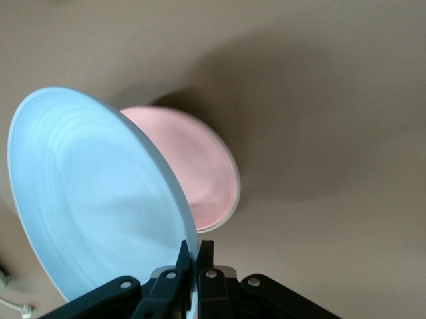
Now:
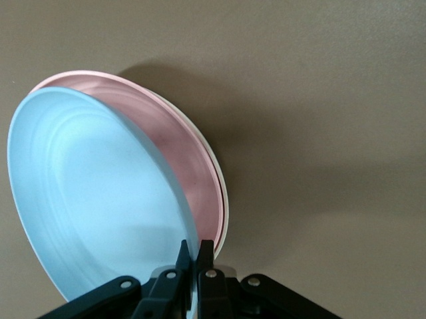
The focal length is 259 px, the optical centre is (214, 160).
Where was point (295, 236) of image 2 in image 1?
[280, 200]
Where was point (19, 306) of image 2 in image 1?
hidden
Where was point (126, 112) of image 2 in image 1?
[170, 127]
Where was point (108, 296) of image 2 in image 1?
on the gripper
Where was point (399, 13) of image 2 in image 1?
[339, 74]
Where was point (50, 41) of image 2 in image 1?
[110, 74]
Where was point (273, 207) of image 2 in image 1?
[266, 183]
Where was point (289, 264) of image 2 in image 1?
[277, 217]
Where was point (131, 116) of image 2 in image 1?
[174, 129]
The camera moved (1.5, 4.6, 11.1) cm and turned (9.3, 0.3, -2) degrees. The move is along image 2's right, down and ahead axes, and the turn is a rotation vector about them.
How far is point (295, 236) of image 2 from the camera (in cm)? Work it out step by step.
In image 1: (280, 200)
Lens distortion: small
With the camera's turn undone = (280, 200) rotated by (-9.3, -0.3, 2) degrees = (279, 247)
Disparity in x = 279 - 295 = -16 px
Pixels from centre = 279 - 214 = 65 px
Depth = (focal length * move right - pixels from centre * move ahead) / disparity = (259 * 1.5 - 65 * 11.1) / (-16) = (388.5 - 721.5) / (-16) = -333 / (-16) = 20.8 cm
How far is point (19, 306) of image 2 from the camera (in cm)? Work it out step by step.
In image 1: hidden, so can't triangulate
Estimated depth: about 37.3 cm
